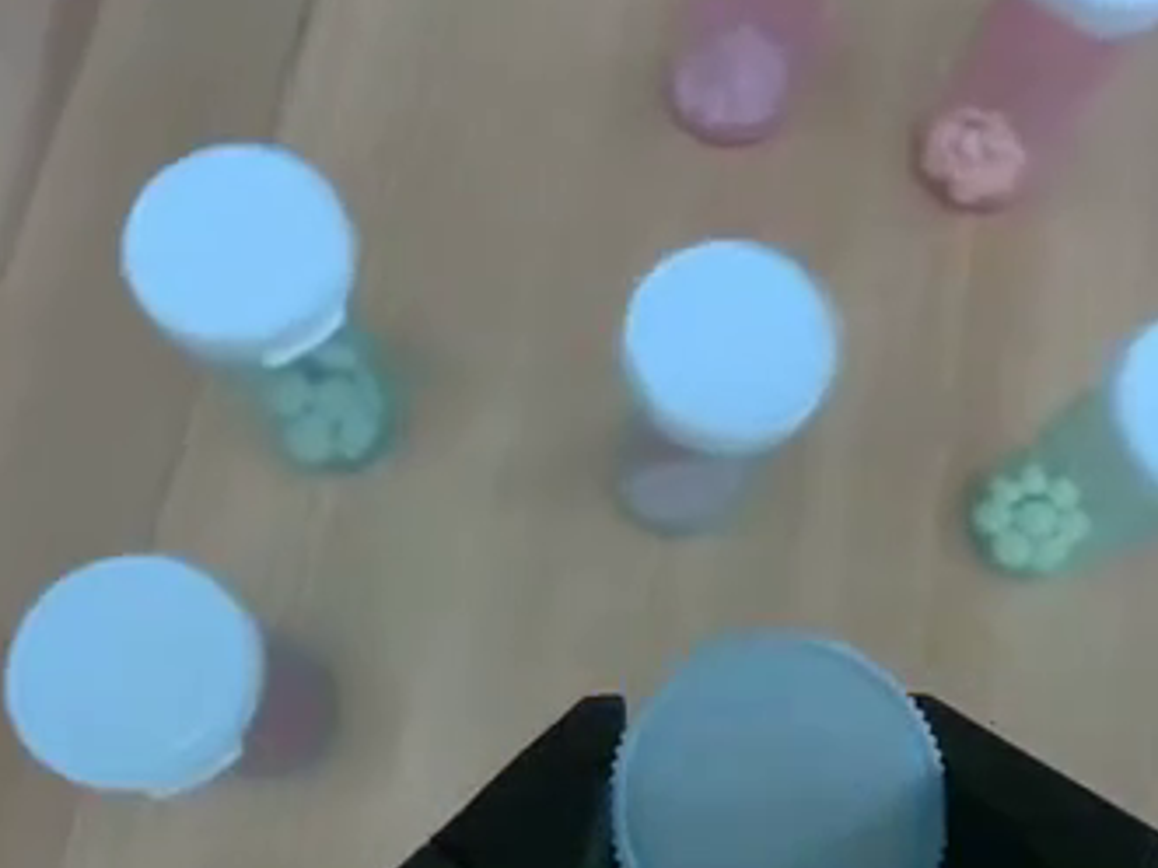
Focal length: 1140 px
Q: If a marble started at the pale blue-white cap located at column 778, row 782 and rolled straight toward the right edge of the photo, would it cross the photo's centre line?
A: no
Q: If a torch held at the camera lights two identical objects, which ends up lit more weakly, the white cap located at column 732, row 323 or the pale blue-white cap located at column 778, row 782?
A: the white cap
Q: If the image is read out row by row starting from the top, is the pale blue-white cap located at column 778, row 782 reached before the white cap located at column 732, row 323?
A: no
